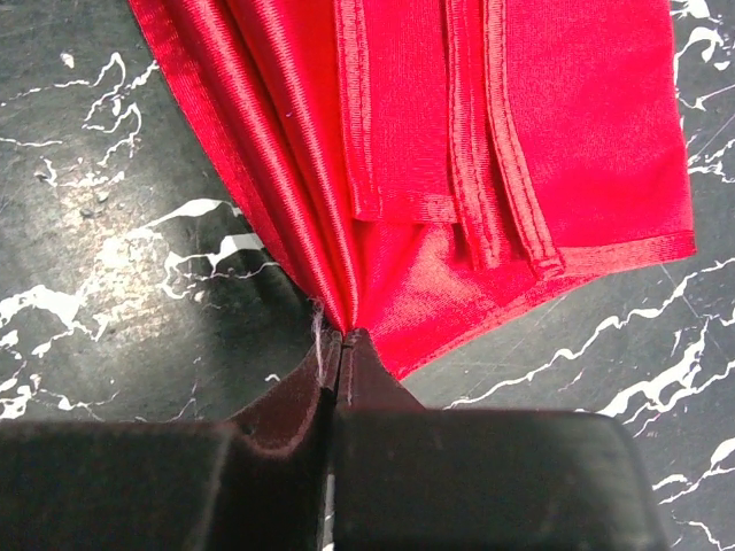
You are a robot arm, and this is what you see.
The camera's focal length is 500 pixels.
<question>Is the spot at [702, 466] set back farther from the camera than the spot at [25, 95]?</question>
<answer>yes</answer>
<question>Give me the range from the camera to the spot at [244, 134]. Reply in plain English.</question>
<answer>13.3 cm.</answer>
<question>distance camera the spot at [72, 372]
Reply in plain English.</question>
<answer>Its depth is about 14.7 cm.</answer>
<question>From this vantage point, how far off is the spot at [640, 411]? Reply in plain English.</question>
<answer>It's roughly 21.2 cm from the lens.</answer>
